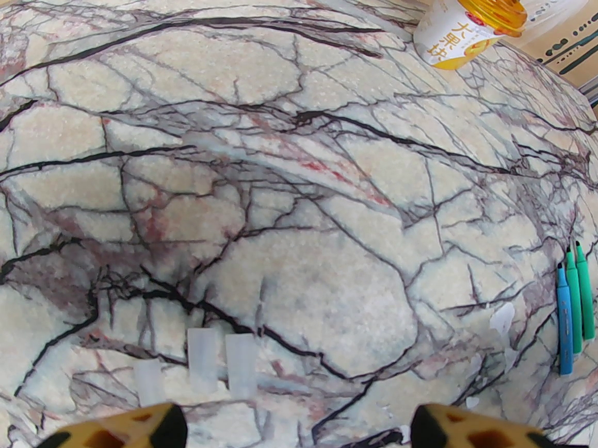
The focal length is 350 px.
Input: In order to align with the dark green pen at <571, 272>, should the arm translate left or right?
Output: right
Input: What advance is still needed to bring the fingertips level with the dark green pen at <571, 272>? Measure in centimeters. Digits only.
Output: 16.5
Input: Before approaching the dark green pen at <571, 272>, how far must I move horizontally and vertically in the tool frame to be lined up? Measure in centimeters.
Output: 30.6 right, 6.3 down
